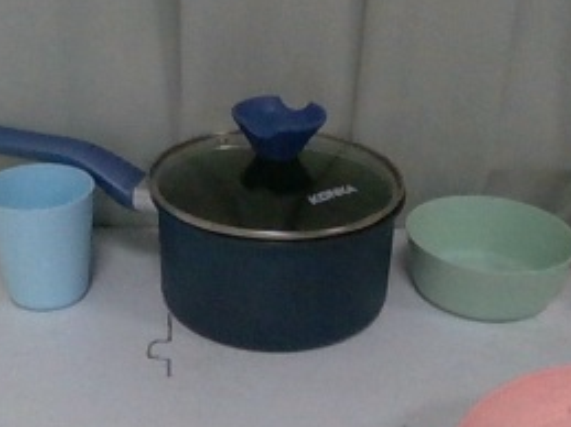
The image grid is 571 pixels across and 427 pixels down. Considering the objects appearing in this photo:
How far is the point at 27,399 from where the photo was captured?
1.683 feet

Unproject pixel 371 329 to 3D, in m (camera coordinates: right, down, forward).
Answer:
(0.058, 0.079, 0.599)

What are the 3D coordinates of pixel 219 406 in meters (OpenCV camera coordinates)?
(-0.039, 0.115, 0.516)

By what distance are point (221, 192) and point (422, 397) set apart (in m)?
0.178

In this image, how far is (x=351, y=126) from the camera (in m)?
0.664

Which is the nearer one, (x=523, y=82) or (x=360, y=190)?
(x=360, y=190)

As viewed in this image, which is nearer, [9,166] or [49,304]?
[49,304]

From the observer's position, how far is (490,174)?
2.278 feet

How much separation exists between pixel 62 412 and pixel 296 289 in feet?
0.521

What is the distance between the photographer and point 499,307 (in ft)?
1.984

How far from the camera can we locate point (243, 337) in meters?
0.563

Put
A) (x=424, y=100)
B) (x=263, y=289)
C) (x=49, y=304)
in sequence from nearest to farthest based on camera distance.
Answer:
(x=263, y=289)
(x=49, y=304)
(x=424, y=100)

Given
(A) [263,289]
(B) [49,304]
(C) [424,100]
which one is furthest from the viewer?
(C) [424,100]

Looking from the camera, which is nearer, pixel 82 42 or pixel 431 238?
pixel 82 42

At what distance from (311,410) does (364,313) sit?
94 mm

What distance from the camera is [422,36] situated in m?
0.625

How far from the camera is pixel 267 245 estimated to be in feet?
1.712

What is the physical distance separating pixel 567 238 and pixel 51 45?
38.7 cm

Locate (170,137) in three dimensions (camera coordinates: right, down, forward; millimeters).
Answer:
(-86, -56, 659)

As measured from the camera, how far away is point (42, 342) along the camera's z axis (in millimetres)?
565

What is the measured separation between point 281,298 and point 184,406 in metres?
0.089

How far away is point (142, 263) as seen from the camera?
664mm

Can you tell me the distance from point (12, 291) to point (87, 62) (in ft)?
0.559
